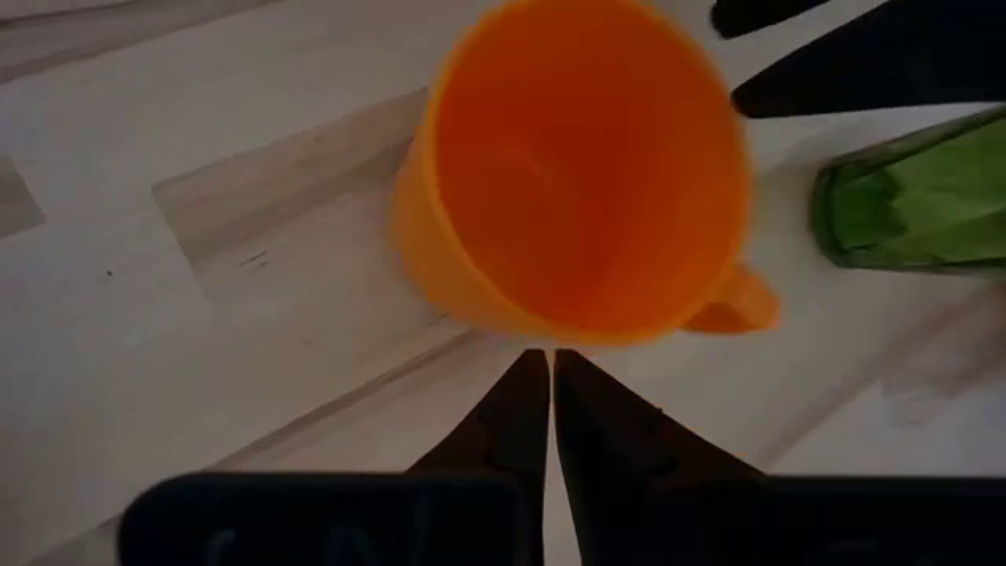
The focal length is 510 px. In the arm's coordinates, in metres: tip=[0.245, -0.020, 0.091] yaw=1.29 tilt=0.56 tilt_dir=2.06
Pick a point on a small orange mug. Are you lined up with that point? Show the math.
Small orange mug: pixel (571, 220)
Spot straight below the gripper: (429, 344)
Gap right in the image: about 0.051 m
Gap up in the image: about 0.048 m
Image right, in the arm's axes = (cos(yaw), sin(yaw)) = (cos(1.29), sin(1.29)) = (0.277, 0.961)
Image up, in the arm's axes = (-sin(yaw), cos(yaw)) = (-0.961, 0.277)
Move = gap right * image right + gap up * image up = 0.051 * (0.277, 0.961) + 0.048 * (-0.961, 0.277) = (-0.032, 0.062) m
Target = tip + move = (0.245, -0.020) + (-0.032, 0.062) = (0.213, 0.042) m
Length of the move = sqrt((-0.032)^2 + 0.062^2) = 0.070 m
Lined up (within 0.02 m)? 0.070 >= 0.02, so no
